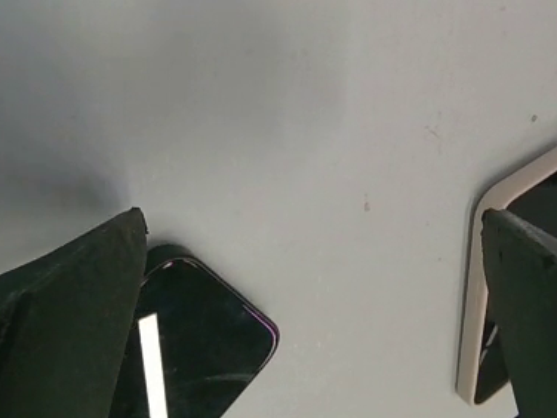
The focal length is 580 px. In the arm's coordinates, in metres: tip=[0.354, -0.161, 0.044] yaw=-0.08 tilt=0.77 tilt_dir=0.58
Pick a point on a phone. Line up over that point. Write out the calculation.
Phone: pixel (202, 343)
Going straight down, the gripper lands at: (242, 176)
Gap right in the picture ≈ -0.020 m
Gap up in the picture ≈ -0.052 m
Picture right, in the arm's axes = (cos(yaw), sin(yaw)) = (cos(-0.08), sin(-0.08)) = (0.997, -0.080)
Picture up, in the arm's axes = (-sin(yaw), cos(yaw)) = (0.080, 0.997)
Move = gap right * picture right + gap up * picture up = -0.020 * (0.997, -0.080) + (-0.052) * (0.080, 0.997) = (-0.024, -0.050) m
New position = tip + move = (0.354, -0.161) + (-0.024, -0.050) = (0.330, -0.211) m
Length of the move = sqrt((-0.024)^2 + (-0.050)^2) = 0.055 m
Already lined up (within 0.02 m)? 0.055 >= 0.02, so no
